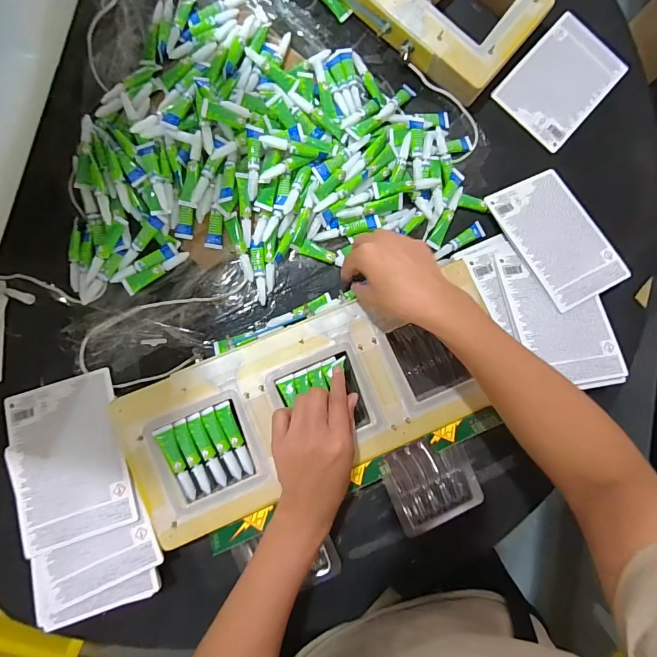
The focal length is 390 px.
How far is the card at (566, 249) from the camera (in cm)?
48.5
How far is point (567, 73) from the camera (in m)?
0.52
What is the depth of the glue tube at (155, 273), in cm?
45.3
